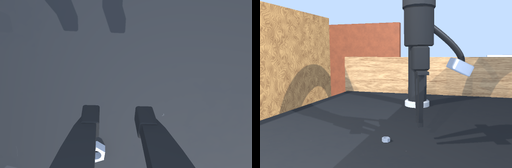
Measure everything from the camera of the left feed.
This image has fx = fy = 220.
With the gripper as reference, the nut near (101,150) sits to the left.
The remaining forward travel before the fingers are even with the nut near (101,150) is 3.4 centimetres.
